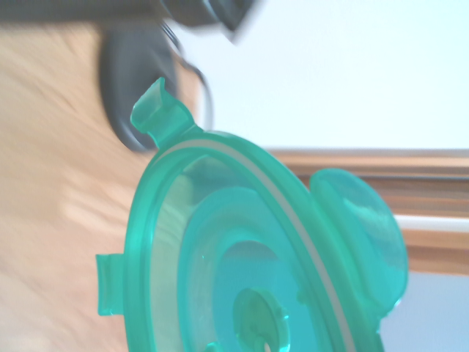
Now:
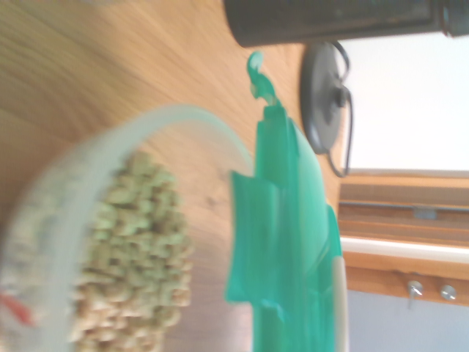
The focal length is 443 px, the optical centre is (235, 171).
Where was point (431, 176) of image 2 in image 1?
[312, 150]
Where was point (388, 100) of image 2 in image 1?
[246, 77]
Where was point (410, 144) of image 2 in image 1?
[282, 121]
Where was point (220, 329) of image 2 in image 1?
out of view
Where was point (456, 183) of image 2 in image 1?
[337, 157]
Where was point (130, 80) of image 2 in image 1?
out of view
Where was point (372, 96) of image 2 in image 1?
[228, 73]
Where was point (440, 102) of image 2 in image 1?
[298, 79]
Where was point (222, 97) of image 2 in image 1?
out of view
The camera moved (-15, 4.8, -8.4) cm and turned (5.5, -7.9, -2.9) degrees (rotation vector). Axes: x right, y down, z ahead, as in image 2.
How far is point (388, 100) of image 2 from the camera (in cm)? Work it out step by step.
Same point in image 1: (246, 77)
Lens distortion: small
Corrected for the turn = (246, 77) rotated by (-5.5, 7.9, 2.9) degrees = (311, 122)
Shift in x = 311 - 388 = -77 px
Pixels from centre = 311 - 235 = 76 px
Depth = (focal length * move right - pixels from centre * move ahead) / shift = (443 * (-15) - 76 * (-8.4)) / (-77) = (-6645 - (-638.4)) / (-77) = -6006.6 / (-77) = 78.0 cm
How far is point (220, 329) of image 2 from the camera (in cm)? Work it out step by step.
Same point in image 1: out of view, so can't triangulate
Depth by eye ~ 39.0 cm
